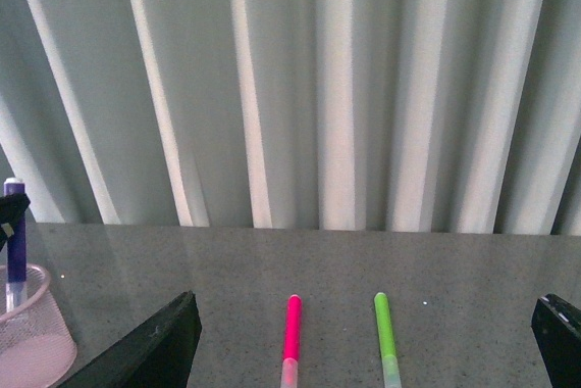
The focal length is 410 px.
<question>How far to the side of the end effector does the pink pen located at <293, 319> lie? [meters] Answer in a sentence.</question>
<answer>The left-right offset of the pink pen located at <293, 319> with respect to the end effector is 0.047 metres to the left.</answer>
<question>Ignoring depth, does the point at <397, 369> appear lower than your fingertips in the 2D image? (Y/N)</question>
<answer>Y.</answer>
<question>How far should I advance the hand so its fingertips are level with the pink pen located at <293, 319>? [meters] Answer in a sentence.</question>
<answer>To be level with the pink pen located at <293, 319>, the gripper must still advance 0.266 metres.</answer>
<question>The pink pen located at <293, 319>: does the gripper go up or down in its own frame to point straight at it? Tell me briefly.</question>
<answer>Go down.</answer>
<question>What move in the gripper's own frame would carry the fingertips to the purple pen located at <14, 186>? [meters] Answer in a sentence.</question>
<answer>Move the gripper 0.286 metres to the left, 0.088 metres down and 0.244 metres forward.</answer>
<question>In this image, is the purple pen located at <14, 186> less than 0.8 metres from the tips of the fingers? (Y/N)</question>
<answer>Y.</answer>
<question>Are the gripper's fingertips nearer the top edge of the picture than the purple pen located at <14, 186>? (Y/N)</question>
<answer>N.</answer>
